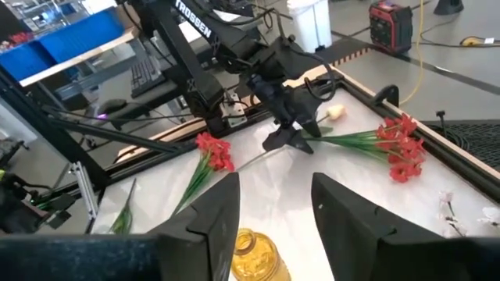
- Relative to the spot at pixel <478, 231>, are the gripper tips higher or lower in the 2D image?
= higher
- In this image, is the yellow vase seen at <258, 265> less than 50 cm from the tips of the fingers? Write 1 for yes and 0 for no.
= 1
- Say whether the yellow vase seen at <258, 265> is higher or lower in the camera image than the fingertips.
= lower
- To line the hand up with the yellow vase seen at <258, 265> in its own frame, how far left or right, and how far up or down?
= left by 0.5 cm, down by 19.3 cm
